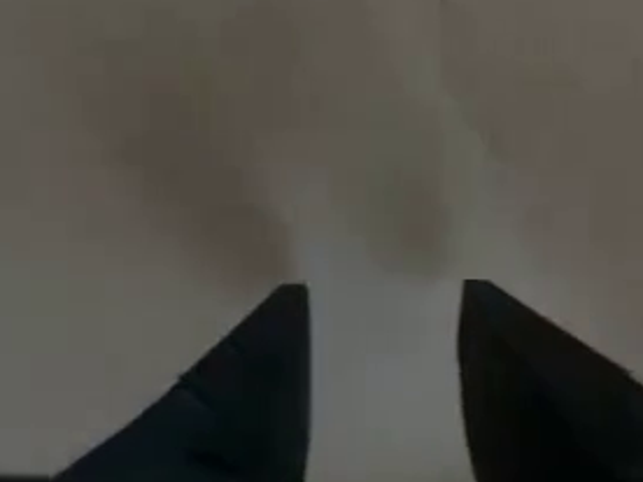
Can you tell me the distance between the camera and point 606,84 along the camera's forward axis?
108 millimetres

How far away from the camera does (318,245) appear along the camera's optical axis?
112 millimetres

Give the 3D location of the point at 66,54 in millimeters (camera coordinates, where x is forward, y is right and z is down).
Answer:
(95, -33, -24)

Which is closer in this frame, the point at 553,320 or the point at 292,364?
the point at 292,364

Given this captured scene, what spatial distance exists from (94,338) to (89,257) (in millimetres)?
14

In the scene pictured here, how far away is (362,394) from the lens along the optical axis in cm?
12.5

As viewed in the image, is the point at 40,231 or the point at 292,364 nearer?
the point at 292,364

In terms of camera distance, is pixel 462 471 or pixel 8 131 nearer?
pixel 8 131

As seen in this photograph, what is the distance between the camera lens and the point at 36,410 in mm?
118

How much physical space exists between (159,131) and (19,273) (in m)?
0.03

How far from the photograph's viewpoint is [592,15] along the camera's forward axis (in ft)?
0.34

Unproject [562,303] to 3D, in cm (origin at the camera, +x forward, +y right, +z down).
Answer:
(12.3, 3.8, 1.0)

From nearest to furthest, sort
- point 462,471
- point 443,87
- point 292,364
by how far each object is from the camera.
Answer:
1. point 292,364
2. point 443,87
3. point 462,471

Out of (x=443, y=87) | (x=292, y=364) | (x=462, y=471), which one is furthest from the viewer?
(x=462, y=471)

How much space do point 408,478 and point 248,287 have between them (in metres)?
0.05

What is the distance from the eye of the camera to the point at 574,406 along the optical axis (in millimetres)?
70

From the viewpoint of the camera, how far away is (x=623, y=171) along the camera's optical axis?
114 millimetres

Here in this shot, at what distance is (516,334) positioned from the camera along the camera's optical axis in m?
0.09

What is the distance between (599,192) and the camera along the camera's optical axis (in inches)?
4.53

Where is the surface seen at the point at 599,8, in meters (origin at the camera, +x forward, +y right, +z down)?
(0.102, 0.038, -0.032)

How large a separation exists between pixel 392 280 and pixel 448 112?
2.7cm

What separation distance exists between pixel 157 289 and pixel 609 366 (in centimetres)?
6.3

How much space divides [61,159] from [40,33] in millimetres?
17
